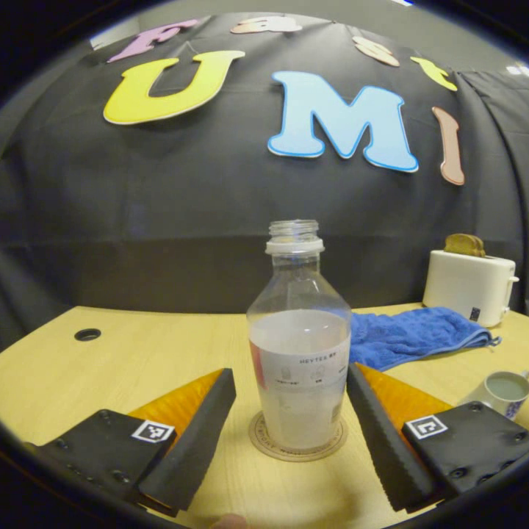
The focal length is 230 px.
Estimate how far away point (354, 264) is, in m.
0.499
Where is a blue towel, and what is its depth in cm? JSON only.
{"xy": [409, 336], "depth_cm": 33.8}
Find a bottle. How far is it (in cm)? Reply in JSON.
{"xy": [299, 345], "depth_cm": 11.0}
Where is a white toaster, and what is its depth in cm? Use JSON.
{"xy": [470, 278], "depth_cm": 39.9}
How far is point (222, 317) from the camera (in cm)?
47.0
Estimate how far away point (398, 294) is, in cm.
54.1
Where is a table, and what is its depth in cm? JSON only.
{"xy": [119, 360], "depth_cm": 26.5}
